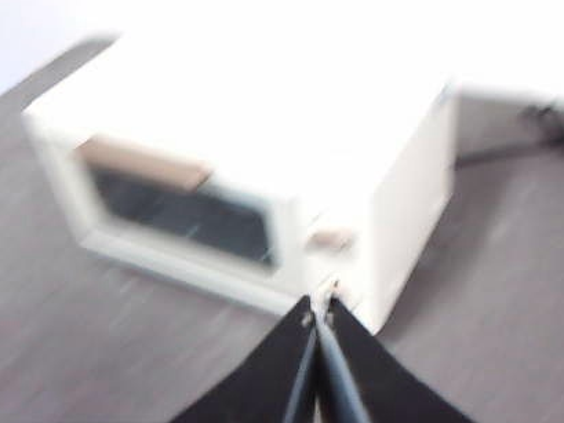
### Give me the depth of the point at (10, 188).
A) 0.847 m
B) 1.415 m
A

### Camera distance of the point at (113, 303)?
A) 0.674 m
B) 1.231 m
A

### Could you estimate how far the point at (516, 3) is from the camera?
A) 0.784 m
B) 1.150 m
A

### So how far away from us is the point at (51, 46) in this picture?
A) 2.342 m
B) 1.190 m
B

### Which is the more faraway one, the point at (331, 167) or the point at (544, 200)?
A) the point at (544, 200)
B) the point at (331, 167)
A

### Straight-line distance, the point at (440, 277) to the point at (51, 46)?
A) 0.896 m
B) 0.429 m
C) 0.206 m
A

